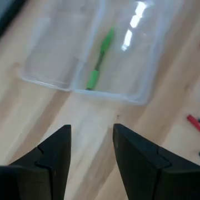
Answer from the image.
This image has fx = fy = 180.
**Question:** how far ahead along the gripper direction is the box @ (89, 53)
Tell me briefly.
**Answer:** Approximately 0.263 meters.

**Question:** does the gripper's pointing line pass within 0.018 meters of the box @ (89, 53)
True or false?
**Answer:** false

